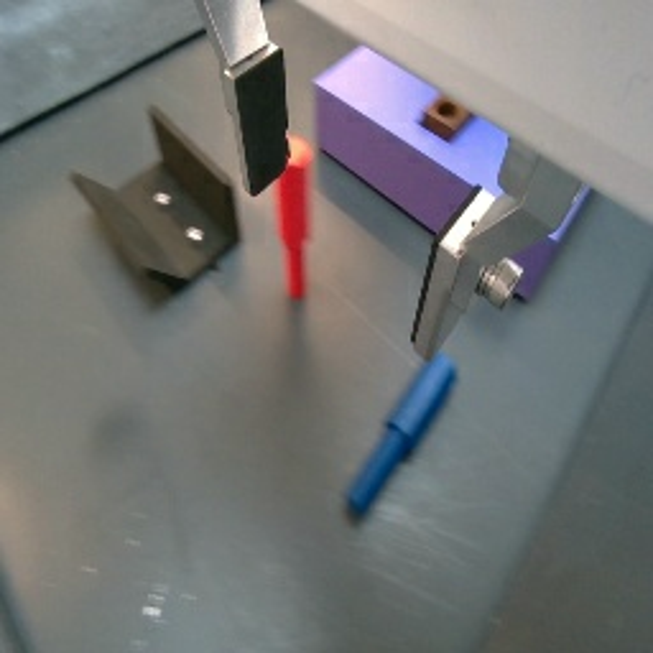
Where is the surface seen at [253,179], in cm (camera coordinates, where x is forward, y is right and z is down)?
(16.3, -2.7, -4.5)

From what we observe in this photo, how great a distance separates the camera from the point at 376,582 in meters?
0.226

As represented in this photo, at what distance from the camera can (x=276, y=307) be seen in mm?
316

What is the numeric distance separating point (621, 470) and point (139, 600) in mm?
278

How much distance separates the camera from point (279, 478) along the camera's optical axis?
25.3cm

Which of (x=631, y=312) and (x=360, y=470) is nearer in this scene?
(x=360, y=470)

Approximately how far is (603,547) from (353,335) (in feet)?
0.578

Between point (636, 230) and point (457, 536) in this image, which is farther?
point (636, 230)

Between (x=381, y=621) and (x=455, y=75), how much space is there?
0.213 meters

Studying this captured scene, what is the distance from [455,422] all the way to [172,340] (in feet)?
0.691

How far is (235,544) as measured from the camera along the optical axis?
0.235 m

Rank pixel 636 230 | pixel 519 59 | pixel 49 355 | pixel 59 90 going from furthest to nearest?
pixel 59 90 > pixel 636 230 > pixel 49 355 > pixel 519 59

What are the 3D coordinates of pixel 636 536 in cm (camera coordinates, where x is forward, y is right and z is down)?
(19.6, 15.7, 7.9)

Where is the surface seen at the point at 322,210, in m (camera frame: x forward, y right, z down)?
(0.367, 0.003, -0.080)

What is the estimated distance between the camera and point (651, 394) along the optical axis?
24.8 centimetres

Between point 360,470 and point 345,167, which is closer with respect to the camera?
point 360,470

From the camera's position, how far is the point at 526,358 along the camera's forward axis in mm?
294

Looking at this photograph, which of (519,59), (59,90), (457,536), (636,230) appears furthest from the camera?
(59,90)

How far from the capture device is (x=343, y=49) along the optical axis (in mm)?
505

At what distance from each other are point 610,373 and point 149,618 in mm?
328

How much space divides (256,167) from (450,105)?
0.243m

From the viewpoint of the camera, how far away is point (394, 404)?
27.7 cm

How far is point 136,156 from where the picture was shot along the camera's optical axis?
0.404 m
